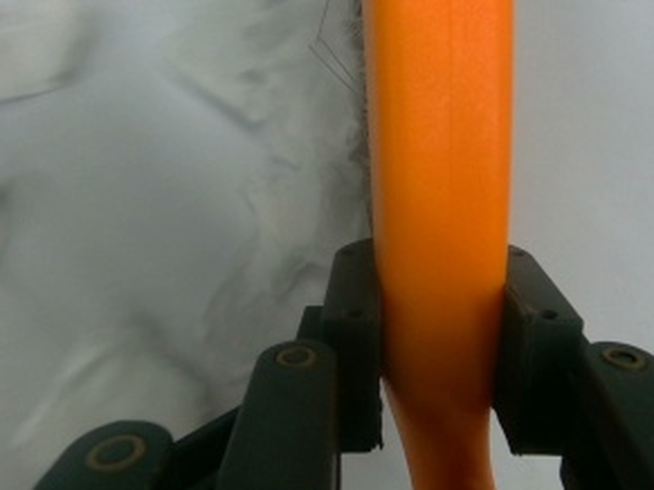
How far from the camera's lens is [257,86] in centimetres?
14.2

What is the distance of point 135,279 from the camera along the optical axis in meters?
0.148

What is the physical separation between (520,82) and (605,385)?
0.370ft

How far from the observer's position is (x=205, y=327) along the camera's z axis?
0.487ft

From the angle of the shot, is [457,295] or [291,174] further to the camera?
[291,174]

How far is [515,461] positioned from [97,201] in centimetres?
15.3

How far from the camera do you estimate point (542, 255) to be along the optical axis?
0.150 m

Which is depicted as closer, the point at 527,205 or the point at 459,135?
the point at 459,135

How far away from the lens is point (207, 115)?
0.472 feet

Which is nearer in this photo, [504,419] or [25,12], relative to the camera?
[504,419]

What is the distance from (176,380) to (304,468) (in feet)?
0.342

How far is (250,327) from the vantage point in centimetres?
14.8

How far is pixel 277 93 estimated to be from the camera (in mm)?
142

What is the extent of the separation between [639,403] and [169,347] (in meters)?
0.125

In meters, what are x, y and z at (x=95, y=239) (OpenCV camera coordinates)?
(-0.065, -0.002, 0.146)

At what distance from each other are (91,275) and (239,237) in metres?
0.043

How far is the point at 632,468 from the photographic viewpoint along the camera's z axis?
0.050 meters

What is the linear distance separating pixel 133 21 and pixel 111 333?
8.8 centimetres

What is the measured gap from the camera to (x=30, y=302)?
0.147 m

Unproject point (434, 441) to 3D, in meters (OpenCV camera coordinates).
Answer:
(0.020, 0.037, 0.088)

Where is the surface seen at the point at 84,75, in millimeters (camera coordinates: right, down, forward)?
(-65, -46, 142)
